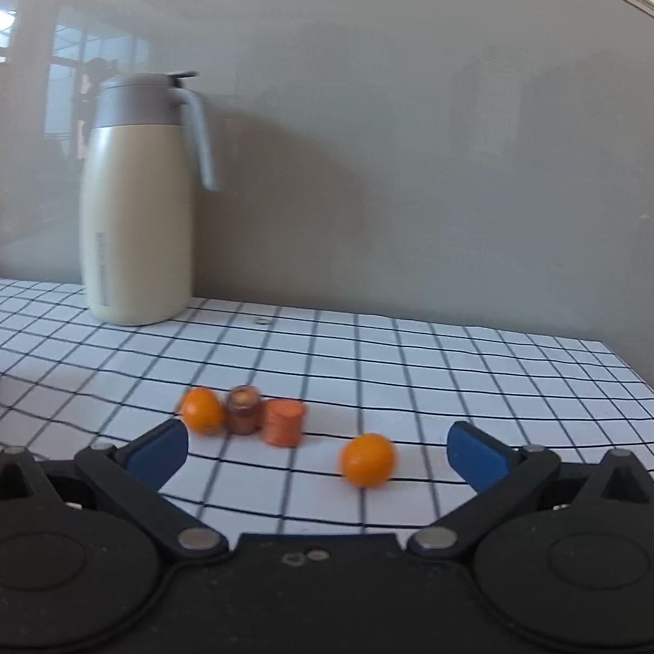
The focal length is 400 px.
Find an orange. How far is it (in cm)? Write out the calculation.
Position in the image: (369, 460)
Edges: (339, 460), (396, 460)
Apparent span = 396 - 339 = 57 px
Real span ≈ 3.5 cm
Depth = focal length · real span / apparent span = 400 · 3.5 / 57 = 24.6 cm
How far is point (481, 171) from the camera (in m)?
0.447
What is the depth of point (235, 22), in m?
0.388
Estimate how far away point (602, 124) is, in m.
0.399
